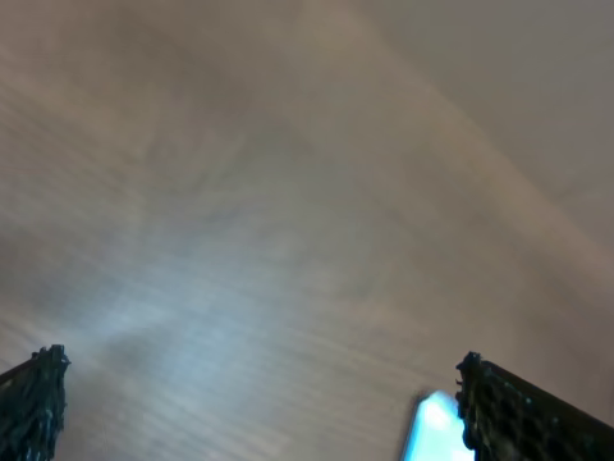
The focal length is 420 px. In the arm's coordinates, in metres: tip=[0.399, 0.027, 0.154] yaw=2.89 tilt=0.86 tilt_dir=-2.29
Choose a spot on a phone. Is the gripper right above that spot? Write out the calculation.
Phone: pixel (436, 428)
Where the gripper would land: (132, 362)
Gap right in the picture ≈ 0.221 m
Gap up in the picture ≈ -0.047 m
Picture right, in the arm's axes = (cos(yaw), sin(yaw)) = (cos(2.89), sin(2.89)) = (-0.969, 0.249)
Picture up, in the arm's axes = (-sin(yaw), cos(yaw)) = (-0.249, -0.969)
Move = gap right * picture right + gap up * picture up = 0.221 * (-0.969, 0.249) + (-0.047) * (-0.249, -0.969) = (-0.202, 0.101) m
New position = tip + move = (0.399, 0.027) + (-0.202, 0.101) = (0.197, 0.128) m
Length of the move = sqrt((-0.202)^2 + 0.101^2) = 0.226 m
Lined up (within 0.02 m)? 0.226 >= 0.02, so no
